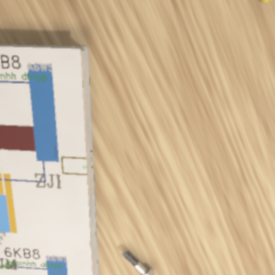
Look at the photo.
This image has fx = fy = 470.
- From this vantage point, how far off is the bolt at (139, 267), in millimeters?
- It's about 355mm away.
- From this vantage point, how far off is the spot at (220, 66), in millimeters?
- It's about 316mm away.
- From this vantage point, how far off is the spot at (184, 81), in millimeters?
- It's about 322mm away.
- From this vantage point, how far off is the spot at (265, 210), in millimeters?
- It's about 335mm away.
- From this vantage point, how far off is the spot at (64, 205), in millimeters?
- It's about 341mm away.
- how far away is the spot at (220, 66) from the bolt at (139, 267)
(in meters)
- About 0.161m, straight-line.
